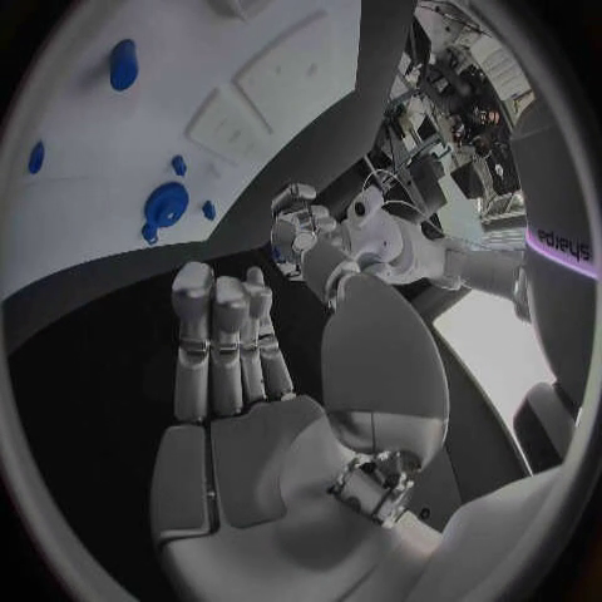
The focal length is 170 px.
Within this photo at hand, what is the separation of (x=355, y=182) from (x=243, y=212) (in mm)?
1239

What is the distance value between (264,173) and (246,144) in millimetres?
115

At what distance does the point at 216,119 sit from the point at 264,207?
1.048 ft

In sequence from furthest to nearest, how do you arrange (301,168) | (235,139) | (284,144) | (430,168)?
(430,168), (301,168), (284,144), (235,139)

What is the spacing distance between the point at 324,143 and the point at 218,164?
26.4cm

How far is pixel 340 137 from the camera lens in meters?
0.34

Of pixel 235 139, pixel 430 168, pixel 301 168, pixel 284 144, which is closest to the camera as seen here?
pixel 235 139

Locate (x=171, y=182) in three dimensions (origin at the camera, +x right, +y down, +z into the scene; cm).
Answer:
(-15.4, -11.6, 15.6)

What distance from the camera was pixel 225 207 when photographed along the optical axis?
30.1 cm

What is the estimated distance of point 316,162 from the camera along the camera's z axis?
400 mm

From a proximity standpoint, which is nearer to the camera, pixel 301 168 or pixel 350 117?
pixel 350 117

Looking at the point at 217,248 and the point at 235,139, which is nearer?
the point at 235,139

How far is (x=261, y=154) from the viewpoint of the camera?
236 mm

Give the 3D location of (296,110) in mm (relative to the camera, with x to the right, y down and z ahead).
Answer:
(1, -226, 193)

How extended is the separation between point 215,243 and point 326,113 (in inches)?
14.11

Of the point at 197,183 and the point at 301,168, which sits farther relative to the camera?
the point at 301,168

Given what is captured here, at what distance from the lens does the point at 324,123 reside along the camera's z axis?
25.9 centimetres

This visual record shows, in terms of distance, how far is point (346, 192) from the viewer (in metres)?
1.31

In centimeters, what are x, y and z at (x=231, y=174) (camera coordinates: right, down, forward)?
(-10.4, -16.1, 23.4)

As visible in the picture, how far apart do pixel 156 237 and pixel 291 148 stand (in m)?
0.27

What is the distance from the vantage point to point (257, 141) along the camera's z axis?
0.20 metres

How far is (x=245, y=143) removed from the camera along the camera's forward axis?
0.19 m

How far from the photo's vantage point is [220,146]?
162mm
